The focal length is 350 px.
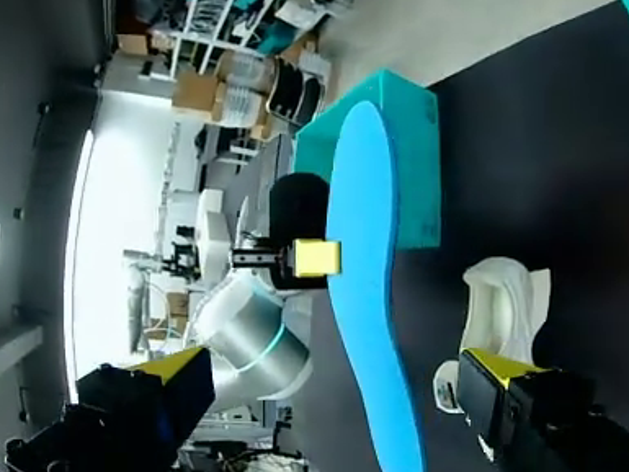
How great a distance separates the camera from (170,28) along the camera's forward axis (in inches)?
123.64

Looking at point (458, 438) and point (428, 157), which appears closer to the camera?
point (458, 438)

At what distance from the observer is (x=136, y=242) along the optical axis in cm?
430.1

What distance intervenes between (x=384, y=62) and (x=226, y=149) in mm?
1915

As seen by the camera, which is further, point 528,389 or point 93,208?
point 93,208

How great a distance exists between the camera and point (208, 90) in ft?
8.297

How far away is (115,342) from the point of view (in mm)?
4091

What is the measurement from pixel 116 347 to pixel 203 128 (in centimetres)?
332.3

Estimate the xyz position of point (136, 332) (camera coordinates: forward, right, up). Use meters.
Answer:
(1.443, -0.856, -0.461)

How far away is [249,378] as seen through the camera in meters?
0.437

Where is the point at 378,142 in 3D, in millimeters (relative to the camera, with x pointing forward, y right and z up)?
(189, 36, 53)

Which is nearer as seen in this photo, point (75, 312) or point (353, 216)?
point (353, 216)

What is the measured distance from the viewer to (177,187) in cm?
445.9

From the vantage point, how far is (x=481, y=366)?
92 mm

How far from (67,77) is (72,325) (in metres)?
3.567

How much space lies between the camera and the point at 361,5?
2.492 m

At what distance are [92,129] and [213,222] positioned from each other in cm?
348.6

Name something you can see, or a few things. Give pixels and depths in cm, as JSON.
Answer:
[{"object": "sneaker", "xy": [505, 298], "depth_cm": 37.3}, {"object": "insole", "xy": [371, 301], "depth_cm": 18.8}]
